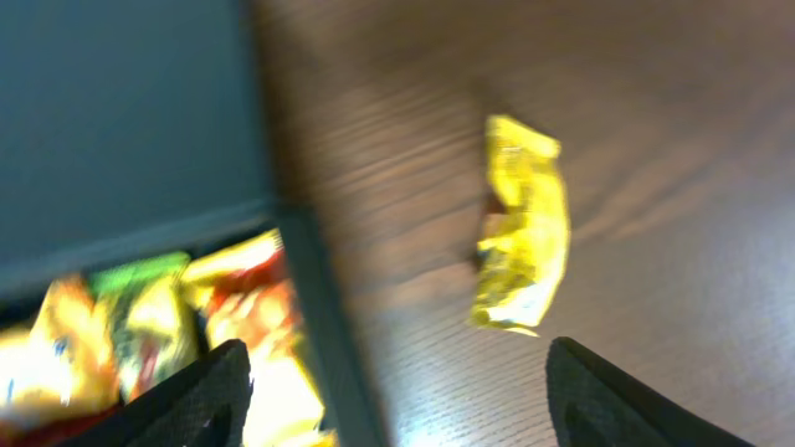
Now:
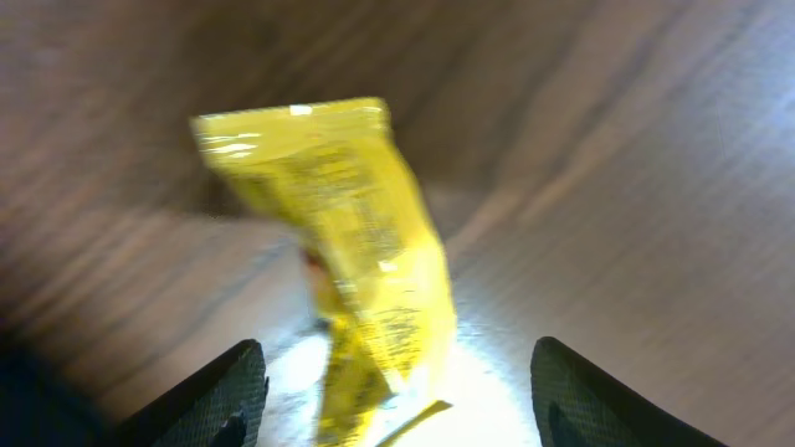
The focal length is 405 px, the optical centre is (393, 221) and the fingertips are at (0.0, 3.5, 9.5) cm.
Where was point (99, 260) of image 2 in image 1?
[372, 173]
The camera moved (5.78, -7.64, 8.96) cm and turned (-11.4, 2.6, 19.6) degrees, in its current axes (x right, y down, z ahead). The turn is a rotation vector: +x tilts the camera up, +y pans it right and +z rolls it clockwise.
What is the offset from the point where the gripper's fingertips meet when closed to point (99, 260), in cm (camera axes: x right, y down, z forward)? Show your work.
In image 1: (372, 173)
Lens distortion: small
Without the rotation = (372, 173) rotated by (11.4, -2.6, -19.6) degrees = (323, 103)
Shift in x = 323 - 99 = 224 px
Pixels from centre = 323 - 393 = -70 px
Depth = (focal length * move right - pixels from centre * move ahead) / shift = (405 * 5.78 - (-70) * 8.96) / 224 = (2340.9 - (-627.2)) / 224 = 2968.1 / 224 = 13.3 cm
Right of the camera = (x - centre x) * depth / focal length = (99 - 393) * 13.3 / 405 = -9.7 cm
Down from the camera = (y - centre y) * depth / focal length = (260 - 221) * 13.3 / 405 = 1.3 cm
From the fingertips = (right, down, depth) - fingertips = (-9.7, 1.3, 13.3) - (0.0, 3.5, 9.5) = (-9.7, -2.2, 3.8) cm
Between the fingers? no
